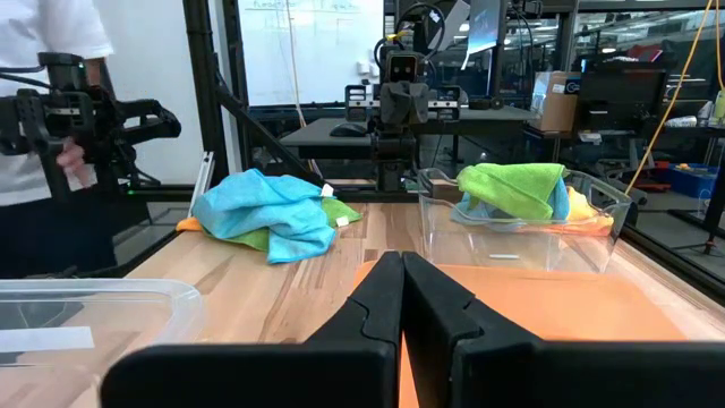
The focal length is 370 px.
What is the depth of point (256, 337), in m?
0.37
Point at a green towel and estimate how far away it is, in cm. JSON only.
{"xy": [514, 186], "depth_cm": 44.4}
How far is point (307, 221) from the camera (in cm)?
55.8
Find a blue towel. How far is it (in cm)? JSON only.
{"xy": [255, 202], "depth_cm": 53.2}
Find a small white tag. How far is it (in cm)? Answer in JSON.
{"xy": [329, 190], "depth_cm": 68.0}
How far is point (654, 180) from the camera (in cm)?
386.9
